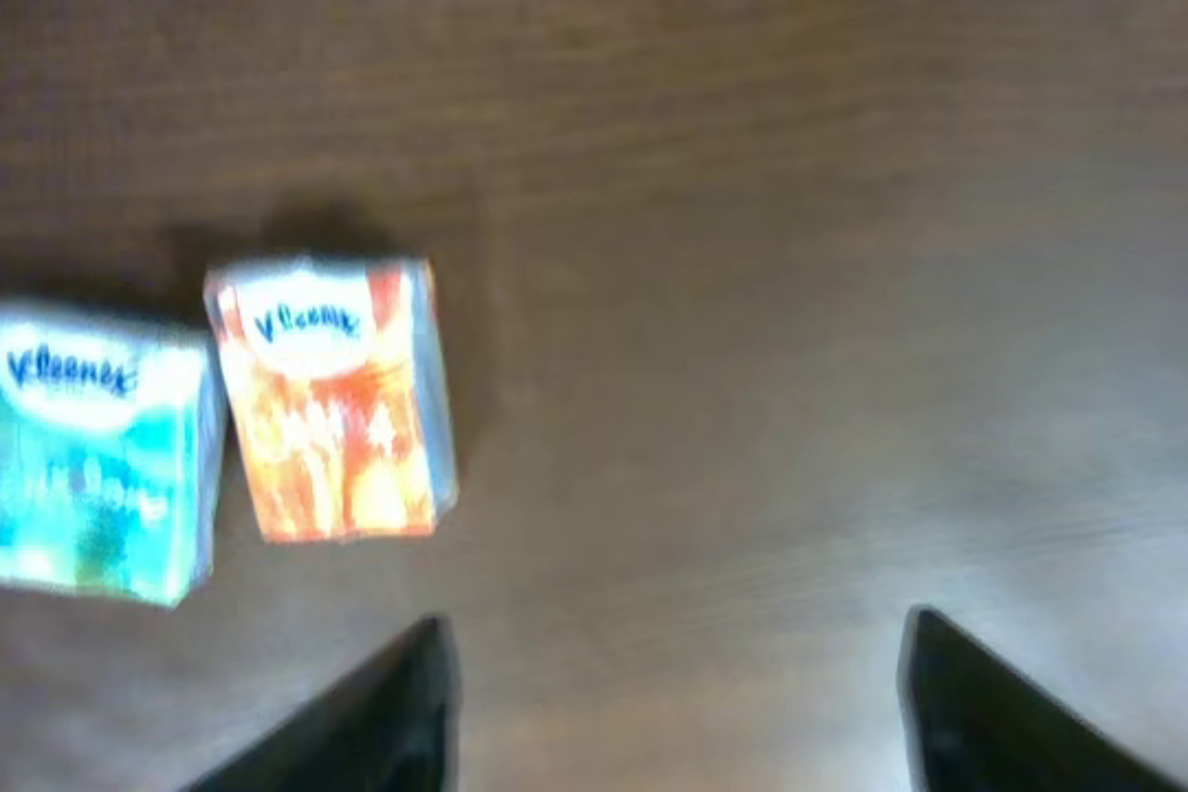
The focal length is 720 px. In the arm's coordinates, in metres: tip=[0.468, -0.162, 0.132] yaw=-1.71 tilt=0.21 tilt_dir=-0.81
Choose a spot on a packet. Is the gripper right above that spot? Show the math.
Packet: pixel (322, 320)
Where the gripper would land: (624, 380)
Error right in the image ≈ -0.078 m
Error up in the image ≈ 0.024 m
Image right, in the arm's axes = (cos(yaw), sin(yaw)) = (cos(-1.71), sin(-1.71)) = (-0.139, -0.990)
Image up, in the arm's axes = (-sin(yaw), cos(yaw)) = (0.990, -0.139)
Move = error right × image right + error up × image up = -0.078 × (-0.139, -0.990) + 0.024 × (0.990, -0.139) = (0.035, 0.074) m
Goal = tip + move = (0.468, -0.162) + (0.035, 0.074) = (0.503, -0.088) m
Distance to move = √(0.035² + 0.074²) = 0.082 m
Lined up (within 0.02 m)? 0.082 ≥ 0.02, so no
